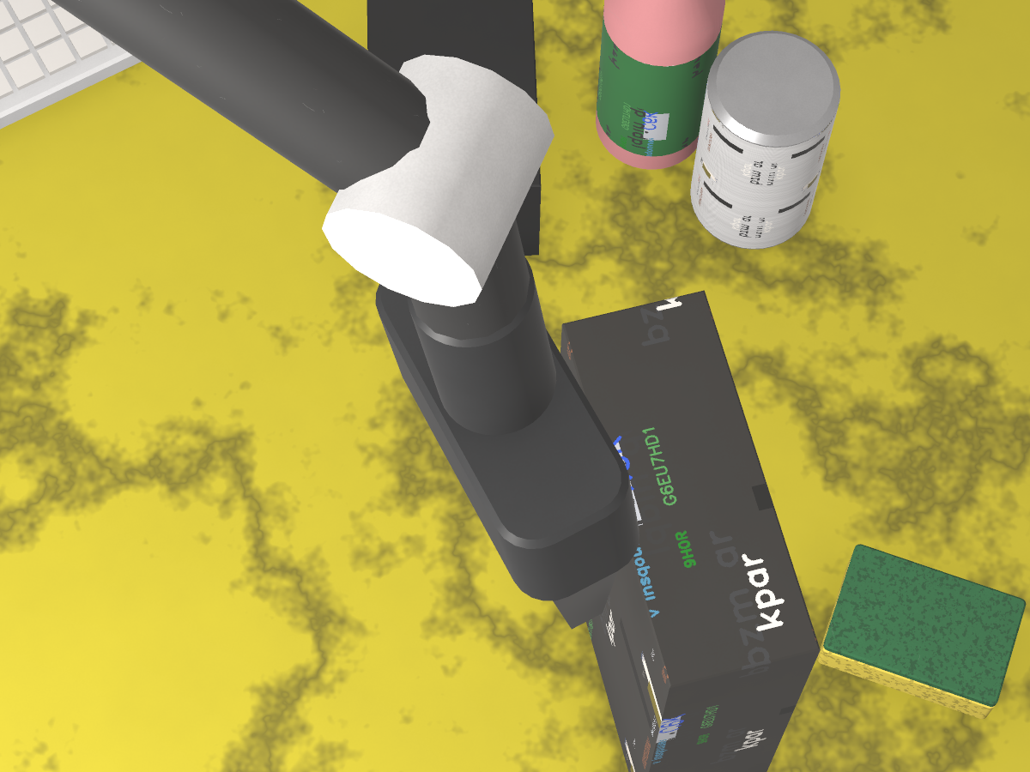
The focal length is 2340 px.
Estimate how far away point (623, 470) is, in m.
0.843
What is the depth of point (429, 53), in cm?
121.2
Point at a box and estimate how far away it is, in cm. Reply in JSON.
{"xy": [703, 555], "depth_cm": 95.6}
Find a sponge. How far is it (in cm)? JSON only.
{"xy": [922, 631], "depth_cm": 114.5}
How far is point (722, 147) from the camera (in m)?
1.172
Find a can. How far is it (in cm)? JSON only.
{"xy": [763, 138], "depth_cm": 114.8}
